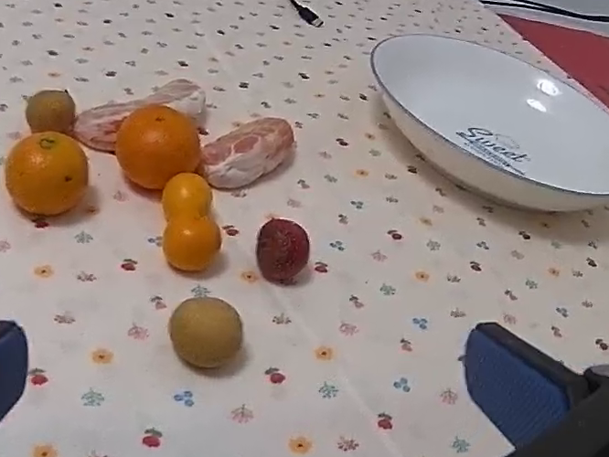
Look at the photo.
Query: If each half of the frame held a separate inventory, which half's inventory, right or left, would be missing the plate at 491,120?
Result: left
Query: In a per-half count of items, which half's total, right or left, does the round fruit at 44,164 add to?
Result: left
